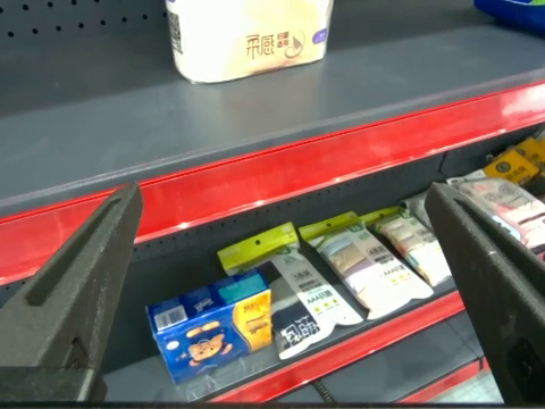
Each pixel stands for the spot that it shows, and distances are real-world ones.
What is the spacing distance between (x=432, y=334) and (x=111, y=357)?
839mm

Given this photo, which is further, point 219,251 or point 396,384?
point 396,384

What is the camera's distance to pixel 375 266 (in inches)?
26.59

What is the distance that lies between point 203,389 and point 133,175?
42.7cm

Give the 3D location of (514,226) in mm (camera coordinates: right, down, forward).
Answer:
(475, 43, 733)

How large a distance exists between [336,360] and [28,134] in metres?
0.530

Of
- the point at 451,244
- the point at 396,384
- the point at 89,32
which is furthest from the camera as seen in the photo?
the point at 396,384

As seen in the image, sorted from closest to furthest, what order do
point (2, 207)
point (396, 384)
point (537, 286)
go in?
point (537, 286)
point (2, 207)
point (396, 384)

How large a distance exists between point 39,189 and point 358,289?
542 millimetres

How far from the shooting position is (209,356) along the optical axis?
533 millimetres

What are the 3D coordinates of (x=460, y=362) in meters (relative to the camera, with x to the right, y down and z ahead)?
(0.496, 0.418, 0.977)

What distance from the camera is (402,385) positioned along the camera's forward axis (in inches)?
36.76

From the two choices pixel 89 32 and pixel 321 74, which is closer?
pixel 321 74

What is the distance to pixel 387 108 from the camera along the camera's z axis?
30.6 cm

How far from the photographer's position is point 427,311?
66.1 centimetres

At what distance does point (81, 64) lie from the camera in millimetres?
387

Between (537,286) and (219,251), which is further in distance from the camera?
(219,251)

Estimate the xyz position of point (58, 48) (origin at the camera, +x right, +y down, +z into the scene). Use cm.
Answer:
(-25.0, -18.2, 41.9)

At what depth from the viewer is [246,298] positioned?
49.1 cm

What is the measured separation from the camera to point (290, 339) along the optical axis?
56.8 cm

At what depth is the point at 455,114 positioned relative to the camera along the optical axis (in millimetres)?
329

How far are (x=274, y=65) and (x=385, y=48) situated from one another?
0.463 ft

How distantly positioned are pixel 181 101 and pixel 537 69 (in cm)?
34.3
